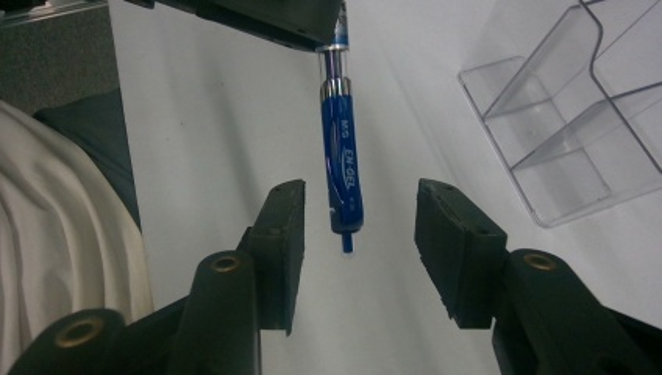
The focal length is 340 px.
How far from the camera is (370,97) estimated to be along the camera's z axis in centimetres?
24.8

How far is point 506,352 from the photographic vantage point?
0.07 meters

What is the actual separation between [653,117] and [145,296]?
0.36m

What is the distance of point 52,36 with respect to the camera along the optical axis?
108.9 cm

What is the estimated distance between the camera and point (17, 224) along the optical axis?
0.659 feet

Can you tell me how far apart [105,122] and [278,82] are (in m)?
0.16

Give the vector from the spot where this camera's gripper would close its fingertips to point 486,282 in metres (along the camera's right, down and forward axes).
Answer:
(0.025, 0.014, -0.038)

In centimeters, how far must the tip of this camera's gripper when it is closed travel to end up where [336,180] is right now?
1.5

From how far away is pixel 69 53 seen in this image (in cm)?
106.7

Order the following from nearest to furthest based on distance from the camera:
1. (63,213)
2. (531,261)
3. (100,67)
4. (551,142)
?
1. (531,261)
2. (551,142)
3. (63,213)
4. (100,67)

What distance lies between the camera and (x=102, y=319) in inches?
2.22

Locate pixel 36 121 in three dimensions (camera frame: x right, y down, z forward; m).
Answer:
(-0.228, -0.051, 0.262)

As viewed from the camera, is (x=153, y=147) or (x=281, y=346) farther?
(x=153, y=147)

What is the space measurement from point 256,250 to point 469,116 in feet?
0.70

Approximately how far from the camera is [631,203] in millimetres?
221

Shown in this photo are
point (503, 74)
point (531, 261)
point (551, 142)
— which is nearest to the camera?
point (531, 261)

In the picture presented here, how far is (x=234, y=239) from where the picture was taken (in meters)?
0.21

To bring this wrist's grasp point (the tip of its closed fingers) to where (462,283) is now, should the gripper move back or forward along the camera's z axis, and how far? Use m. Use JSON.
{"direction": "back", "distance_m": 0.037}

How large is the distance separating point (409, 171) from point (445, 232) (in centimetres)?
15.0

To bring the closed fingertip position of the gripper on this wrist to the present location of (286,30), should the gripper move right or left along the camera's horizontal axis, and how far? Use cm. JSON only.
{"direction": "left", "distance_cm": 2.3}

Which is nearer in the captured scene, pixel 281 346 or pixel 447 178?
pixel 281 346

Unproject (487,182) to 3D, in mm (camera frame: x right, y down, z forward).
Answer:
(105, -3, 226)

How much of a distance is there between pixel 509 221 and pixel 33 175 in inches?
12.26

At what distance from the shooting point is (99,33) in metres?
1.09

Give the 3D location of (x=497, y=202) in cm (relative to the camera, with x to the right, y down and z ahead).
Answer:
(10.9, 1.0, 22.1)

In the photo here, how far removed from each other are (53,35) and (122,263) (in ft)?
4.19

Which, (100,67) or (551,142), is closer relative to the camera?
(551,142)
